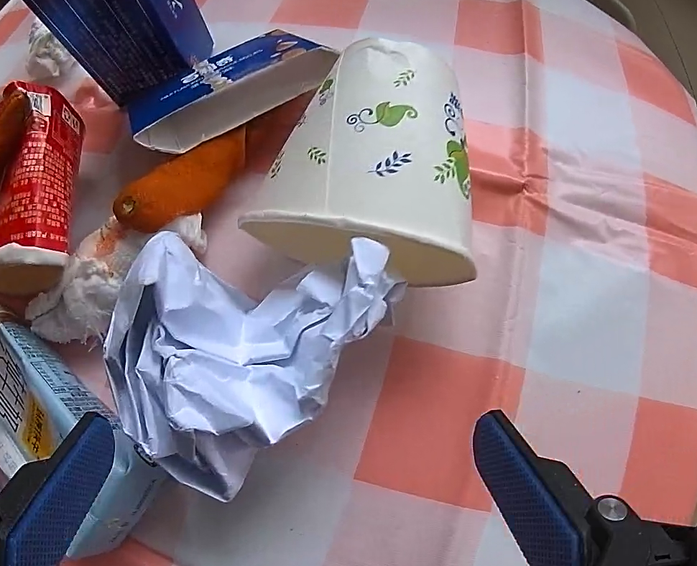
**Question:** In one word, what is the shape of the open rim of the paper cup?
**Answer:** Round

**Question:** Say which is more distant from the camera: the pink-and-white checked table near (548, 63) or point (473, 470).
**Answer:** My answer is the pink-and-white checked table near (548, 63).

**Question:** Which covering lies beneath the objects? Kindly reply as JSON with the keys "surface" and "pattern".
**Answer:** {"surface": "tablecloth", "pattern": "checked"}

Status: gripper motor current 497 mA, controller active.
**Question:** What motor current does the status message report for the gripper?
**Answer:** The reported gripper motor current is 497 mA.

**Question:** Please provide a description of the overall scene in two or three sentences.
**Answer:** Several discarded items, including an upside-down paper cup, a crumpled sheet of white paper, used tissues, an orange-brown peel-like item and assorted packaging, are gathered on a covered table. Two gripper fingers with blue textured pads are visible at the lower edge of the view. Most of the items lie toward the left, while the right side of the table is largely clear.

